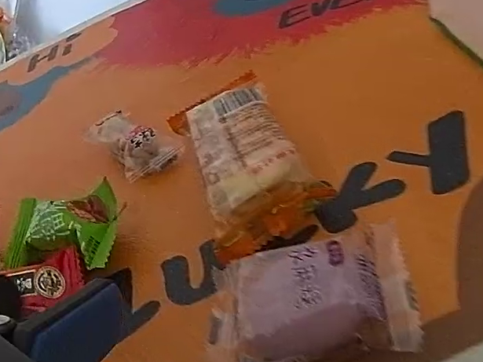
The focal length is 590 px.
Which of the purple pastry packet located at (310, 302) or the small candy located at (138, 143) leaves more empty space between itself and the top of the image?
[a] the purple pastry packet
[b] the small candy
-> [a] the purple pastry packet
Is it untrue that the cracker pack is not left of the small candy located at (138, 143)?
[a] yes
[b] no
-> [b] no
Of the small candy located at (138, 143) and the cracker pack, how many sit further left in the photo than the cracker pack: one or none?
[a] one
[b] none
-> [a] one
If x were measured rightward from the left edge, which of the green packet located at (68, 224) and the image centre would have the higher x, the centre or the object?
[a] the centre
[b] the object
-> [a] the centre
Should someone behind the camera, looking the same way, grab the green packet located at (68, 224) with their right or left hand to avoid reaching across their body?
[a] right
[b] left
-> [b] left
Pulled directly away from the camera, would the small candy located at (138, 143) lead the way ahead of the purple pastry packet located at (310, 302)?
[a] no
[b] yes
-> [b] yes
